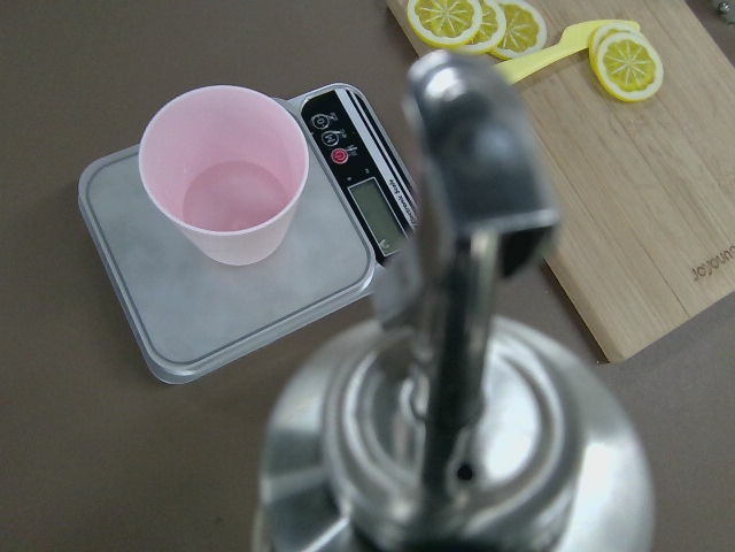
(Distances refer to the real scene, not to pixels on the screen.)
point x=269, y=465 to point x=275, y=400 dist: 19.6 cm.
point x=99, y=212 ↔ point x=540, y=452 distance: 28.6 cm.
measured depth of point x=337, y=236: 33.2 cm.
range point x=337, y=236 to point x=105, y=453: 19.0 cm.
